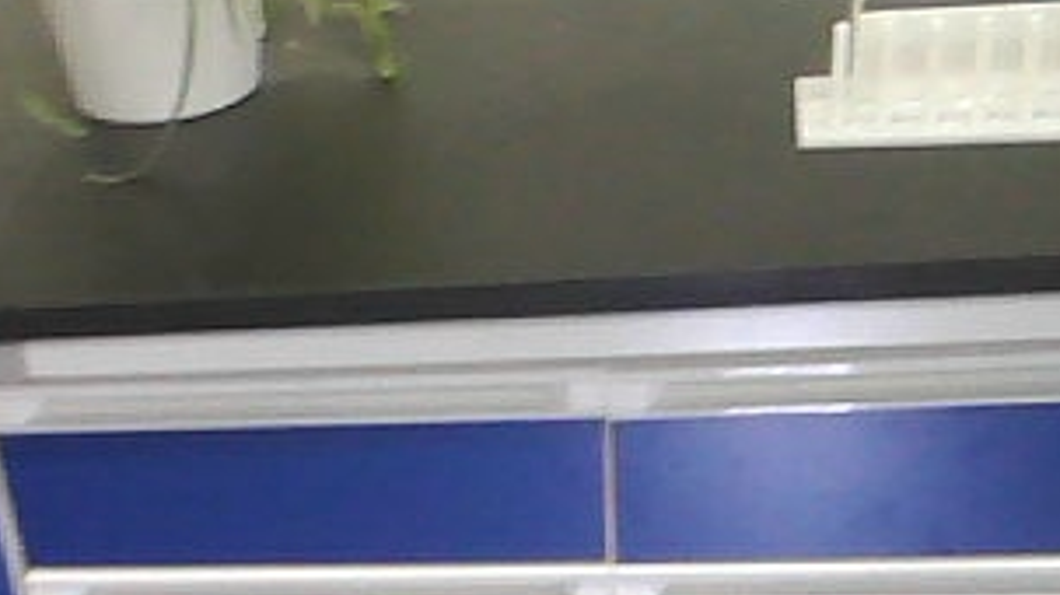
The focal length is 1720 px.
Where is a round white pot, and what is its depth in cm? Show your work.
Pixel: (145, 26)
Endpoints: (57, 42), (259, 21)
Size in pixels = sqrt((259 - 57)**2 + (42 - 21)**2) = 203 px
Real size ~ 14.5 cm
Depth = focal length * real size / size in pixels = 1720 * 14.5 / 203 = 122.9 cm
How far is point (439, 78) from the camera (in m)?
1.245
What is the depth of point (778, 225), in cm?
97.3
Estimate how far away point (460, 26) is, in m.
1.338
